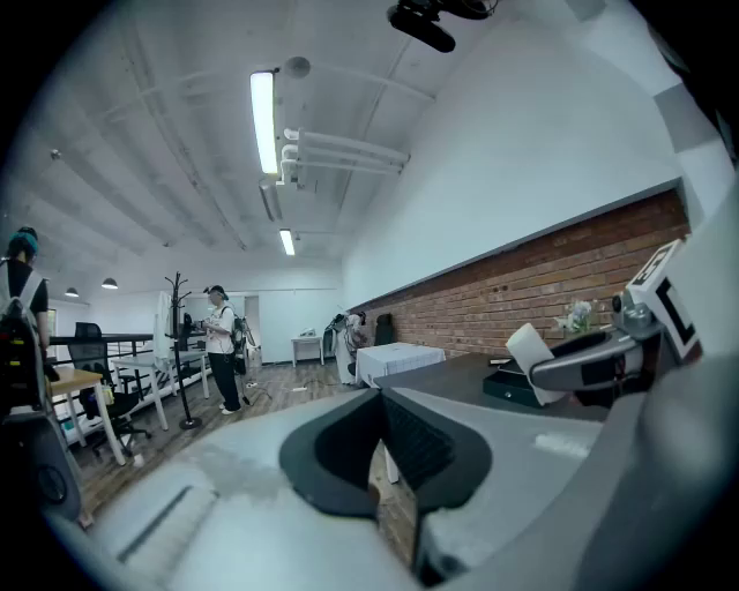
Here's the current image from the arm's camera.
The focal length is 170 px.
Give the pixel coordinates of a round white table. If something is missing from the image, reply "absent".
absent
